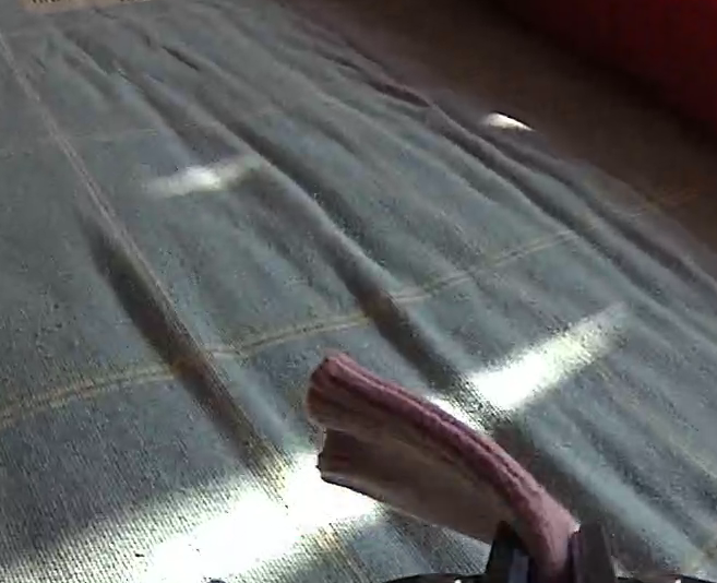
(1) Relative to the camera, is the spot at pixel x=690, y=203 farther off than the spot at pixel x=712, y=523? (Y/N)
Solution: Y
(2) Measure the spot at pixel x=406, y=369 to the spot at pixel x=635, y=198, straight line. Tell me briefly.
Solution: Approximately 229 mm.
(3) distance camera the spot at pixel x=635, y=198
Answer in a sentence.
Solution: It's roughly 457 mm from the lens.
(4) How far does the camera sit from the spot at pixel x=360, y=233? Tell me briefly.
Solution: Around 368 mm.
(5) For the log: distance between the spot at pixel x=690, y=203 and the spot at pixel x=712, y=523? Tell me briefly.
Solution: Best guess: 264 mm.
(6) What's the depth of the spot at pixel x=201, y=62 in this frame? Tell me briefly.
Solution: Maybe 489 mm.
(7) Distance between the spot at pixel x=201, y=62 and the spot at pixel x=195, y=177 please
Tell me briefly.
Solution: Best guess: 144 mm.
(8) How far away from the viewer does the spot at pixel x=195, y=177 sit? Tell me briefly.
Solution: Looks like 378 mm.
